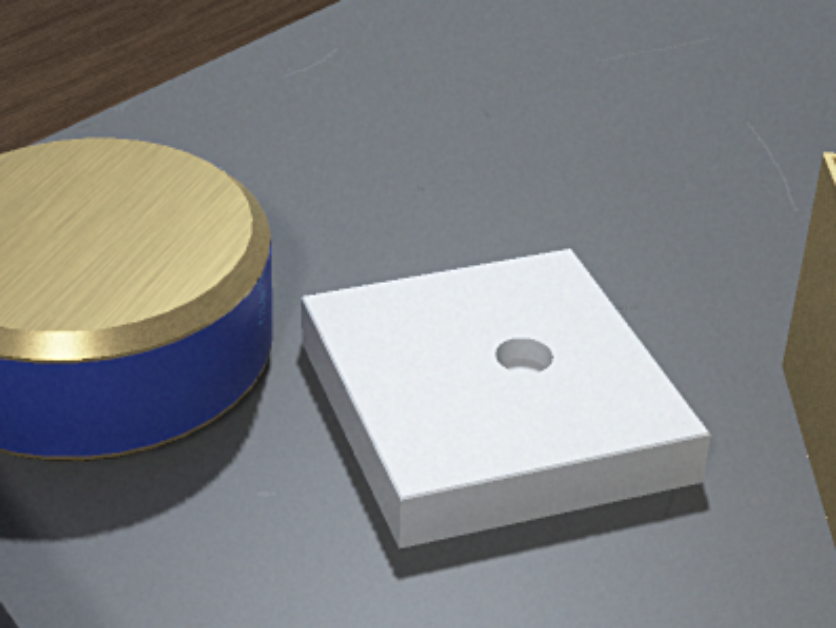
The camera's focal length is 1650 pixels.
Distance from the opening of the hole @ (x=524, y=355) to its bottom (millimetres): 6
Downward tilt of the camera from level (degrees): 37
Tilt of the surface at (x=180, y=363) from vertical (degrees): 0
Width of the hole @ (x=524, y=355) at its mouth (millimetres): 13
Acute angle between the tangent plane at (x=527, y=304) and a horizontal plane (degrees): 0
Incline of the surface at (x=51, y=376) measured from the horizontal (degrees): 90
